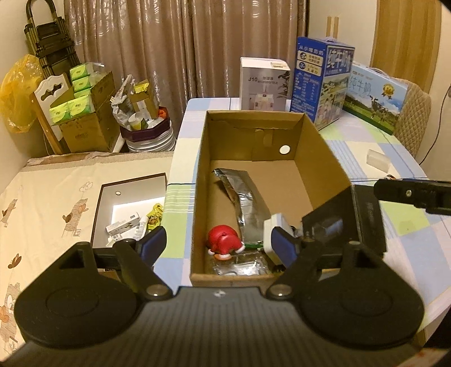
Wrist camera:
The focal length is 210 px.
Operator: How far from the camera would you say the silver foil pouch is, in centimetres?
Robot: The silver foil pouch sits about 33.2 cm away.
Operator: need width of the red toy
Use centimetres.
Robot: About 4.6 cm, judging by the image.
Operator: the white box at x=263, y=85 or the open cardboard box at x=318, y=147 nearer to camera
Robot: The open cardboard box is closer to the camera.
